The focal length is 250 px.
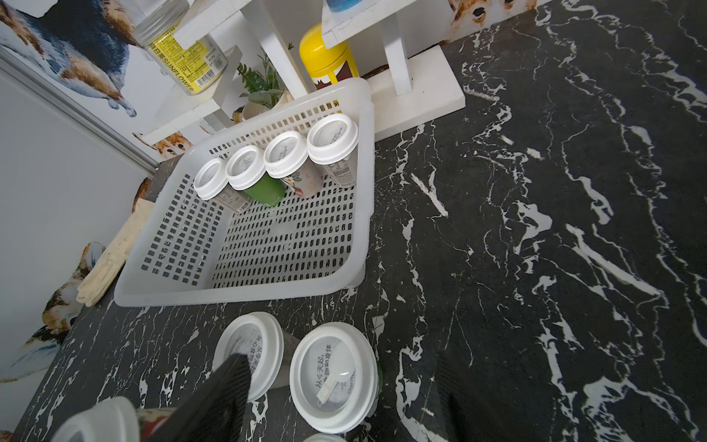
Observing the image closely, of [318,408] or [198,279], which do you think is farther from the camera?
[198,279]

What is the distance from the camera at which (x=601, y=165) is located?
248mm

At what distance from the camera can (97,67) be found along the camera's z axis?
55.3cm

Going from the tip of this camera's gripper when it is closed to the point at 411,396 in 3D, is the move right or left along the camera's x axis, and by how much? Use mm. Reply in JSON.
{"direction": "right", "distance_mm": 62}

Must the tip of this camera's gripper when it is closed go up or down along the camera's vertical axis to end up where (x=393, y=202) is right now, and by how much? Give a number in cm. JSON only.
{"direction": "up", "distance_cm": 7.7}

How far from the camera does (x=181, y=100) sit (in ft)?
1.290

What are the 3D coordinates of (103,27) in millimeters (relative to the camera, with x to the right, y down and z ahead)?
(-479, -367, 495)

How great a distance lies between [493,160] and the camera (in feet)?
0.986

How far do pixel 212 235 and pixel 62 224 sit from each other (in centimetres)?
48.1

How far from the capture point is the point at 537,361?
200 millimetres

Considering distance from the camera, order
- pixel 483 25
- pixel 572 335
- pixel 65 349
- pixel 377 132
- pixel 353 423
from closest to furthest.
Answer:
pixel 353 423
pixel 572 335
pixel 377 132
pixel 483 25
pixel 65 349

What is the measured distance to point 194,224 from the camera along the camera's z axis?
1.377 ft

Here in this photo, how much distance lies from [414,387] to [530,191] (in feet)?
0.730

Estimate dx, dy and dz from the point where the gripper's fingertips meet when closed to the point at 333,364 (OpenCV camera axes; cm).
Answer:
(-0.8, 5.5, 10.4)

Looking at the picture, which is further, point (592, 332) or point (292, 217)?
point (292, 217)

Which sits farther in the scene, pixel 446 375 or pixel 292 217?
pixel 292 217

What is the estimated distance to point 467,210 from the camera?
0.285 metres

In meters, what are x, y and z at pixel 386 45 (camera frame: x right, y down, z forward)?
(0.061, -0.234, 0.349)

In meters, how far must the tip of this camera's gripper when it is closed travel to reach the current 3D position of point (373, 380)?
0.107

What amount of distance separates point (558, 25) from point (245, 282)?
57.5cm

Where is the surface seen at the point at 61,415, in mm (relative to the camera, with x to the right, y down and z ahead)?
(-465, 296, 408)

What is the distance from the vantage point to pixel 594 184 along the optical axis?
243 millimetres

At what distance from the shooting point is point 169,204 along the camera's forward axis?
39.8cm

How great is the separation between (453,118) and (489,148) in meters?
0.076

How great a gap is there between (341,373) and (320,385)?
0.067 ft

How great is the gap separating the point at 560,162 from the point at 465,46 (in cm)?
27.0

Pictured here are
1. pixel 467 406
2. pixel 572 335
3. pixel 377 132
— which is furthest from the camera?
pixel 377 132
